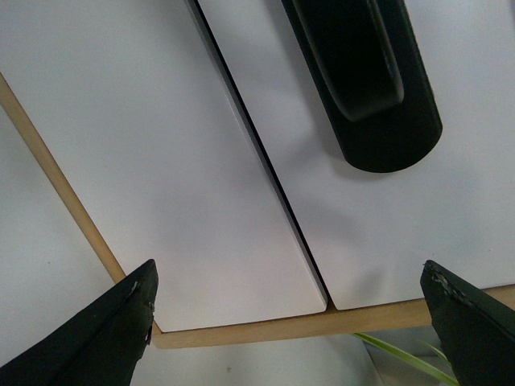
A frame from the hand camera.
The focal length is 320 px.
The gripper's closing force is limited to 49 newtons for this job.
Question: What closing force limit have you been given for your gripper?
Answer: My closing force limit is 49 newtons.

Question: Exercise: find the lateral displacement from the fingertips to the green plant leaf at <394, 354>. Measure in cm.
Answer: 13.0 cm right

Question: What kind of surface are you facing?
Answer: White panels with wood-coloured edging

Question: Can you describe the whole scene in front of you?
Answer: Two white panels sit side by side with a narrow dark gap between them, bordered by light wood-coloured strips, and the view is tilted. A black object with rounded corners is on the right-hand panel near the top. Dark gripper fingers show at the lower corners, and some green leaves are visible near the bottom right.

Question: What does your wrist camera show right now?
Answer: It shows a tilted close-up of two flat white panels with light wood-coloured edging, with a black rounded object on the right-hand panel.

